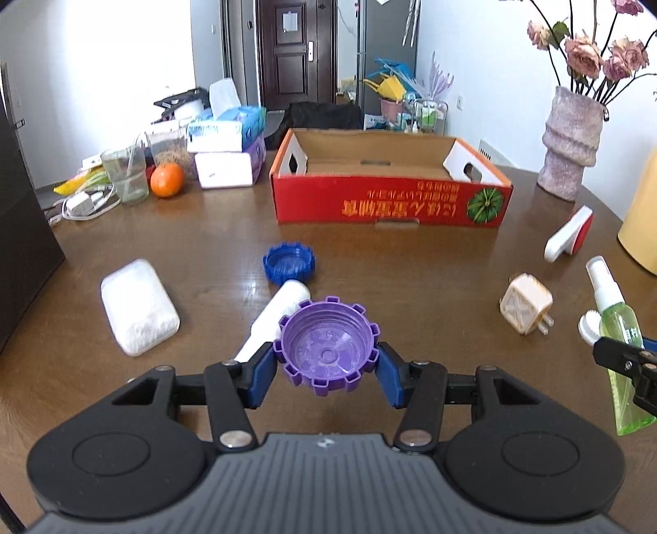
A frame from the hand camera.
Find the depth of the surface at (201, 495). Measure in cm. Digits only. 4.0
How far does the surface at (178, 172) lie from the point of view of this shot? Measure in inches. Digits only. 18.7
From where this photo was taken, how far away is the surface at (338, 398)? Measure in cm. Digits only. 22.3
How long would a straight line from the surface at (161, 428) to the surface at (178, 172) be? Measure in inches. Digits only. 20.4
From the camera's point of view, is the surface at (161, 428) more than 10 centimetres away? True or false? False.
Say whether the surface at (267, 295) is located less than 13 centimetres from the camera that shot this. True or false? False.
